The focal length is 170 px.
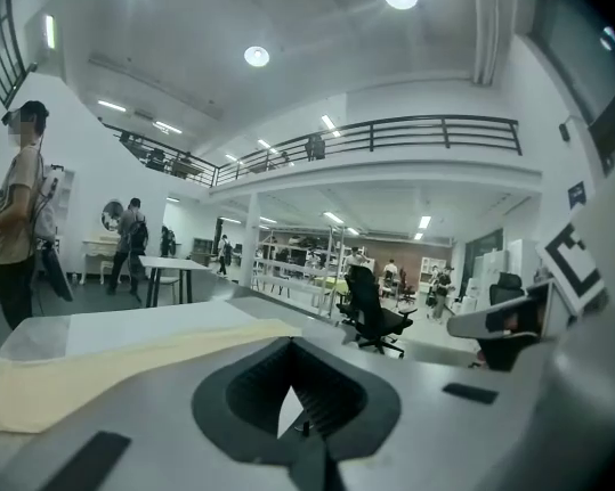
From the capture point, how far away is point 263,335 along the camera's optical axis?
601 mm

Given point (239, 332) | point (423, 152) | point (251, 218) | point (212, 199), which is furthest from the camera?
point (212, 199)

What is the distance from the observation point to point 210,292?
3.07 meters

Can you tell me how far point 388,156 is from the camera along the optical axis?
240.6cm

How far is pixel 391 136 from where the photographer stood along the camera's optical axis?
2.62 meters

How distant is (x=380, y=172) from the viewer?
2.53 m

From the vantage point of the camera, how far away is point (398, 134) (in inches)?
101.15

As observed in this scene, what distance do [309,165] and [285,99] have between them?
8.586 ft

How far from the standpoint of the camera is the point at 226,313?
2.390ft

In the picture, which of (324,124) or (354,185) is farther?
(324,124)

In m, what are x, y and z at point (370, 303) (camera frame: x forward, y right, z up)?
(1.618, 0.625, -0.569)

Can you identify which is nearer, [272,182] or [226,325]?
[226,325]

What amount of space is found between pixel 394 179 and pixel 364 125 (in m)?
1.37

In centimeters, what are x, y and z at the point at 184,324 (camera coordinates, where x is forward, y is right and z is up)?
(53.8, -47.8, -31.1)

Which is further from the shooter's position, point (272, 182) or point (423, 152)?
point (272, 182)

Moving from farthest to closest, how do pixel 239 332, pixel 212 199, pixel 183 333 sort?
1. pixel 212 199
2. pixel 239 332
3. pixel 183 333

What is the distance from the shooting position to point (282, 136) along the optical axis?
6025 mm

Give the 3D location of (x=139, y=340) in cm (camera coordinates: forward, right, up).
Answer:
(35.1, -52.0, -30.1)

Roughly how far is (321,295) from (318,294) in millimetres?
80

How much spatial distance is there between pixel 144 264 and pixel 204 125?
24.208 feet

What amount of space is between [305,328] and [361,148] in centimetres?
323.1

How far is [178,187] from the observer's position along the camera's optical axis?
4.30 m

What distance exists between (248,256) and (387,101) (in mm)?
4555
